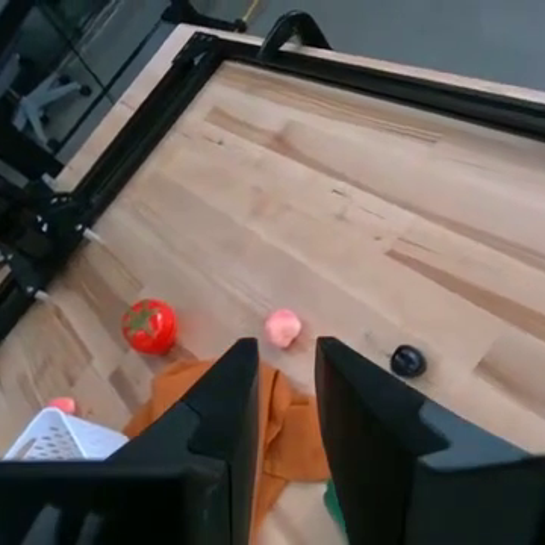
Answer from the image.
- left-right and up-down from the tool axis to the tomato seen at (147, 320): 4.2 inches to the left; 6.1 inches down
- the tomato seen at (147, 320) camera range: 18.8 inches
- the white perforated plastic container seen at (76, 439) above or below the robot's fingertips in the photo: below
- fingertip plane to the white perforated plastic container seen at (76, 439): 8.5 inches
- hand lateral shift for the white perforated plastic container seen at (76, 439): 5.7 inches to the left
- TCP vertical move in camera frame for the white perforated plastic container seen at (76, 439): down
